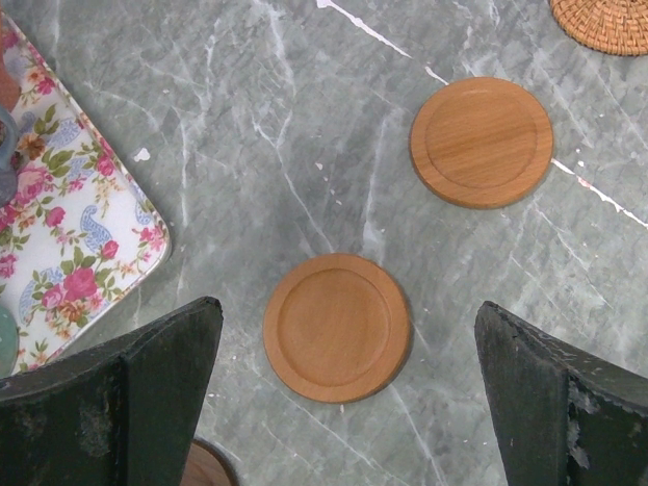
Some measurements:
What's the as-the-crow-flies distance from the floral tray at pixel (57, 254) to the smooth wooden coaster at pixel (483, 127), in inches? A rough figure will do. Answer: 12
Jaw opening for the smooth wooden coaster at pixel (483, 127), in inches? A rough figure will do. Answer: 3
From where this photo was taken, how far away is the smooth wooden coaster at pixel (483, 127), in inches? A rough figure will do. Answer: 11
